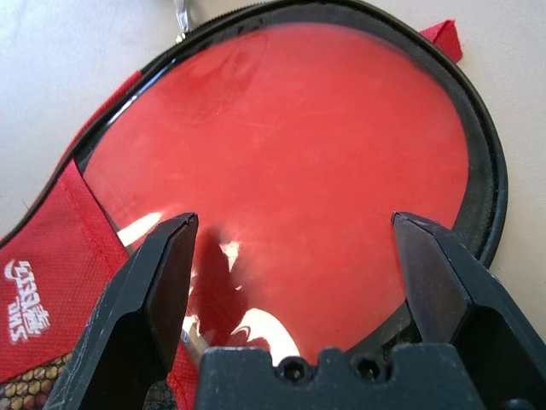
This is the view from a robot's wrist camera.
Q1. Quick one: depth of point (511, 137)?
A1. 5.6 inches

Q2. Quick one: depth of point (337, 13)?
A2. 6.8 inches

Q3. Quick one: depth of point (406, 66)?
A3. 6.1 inches

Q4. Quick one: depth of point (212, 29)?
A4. 6.9 inches

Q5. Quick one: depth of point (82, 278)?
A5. 5.2 inches

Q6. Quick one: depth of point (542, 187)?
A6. 5.2 inches

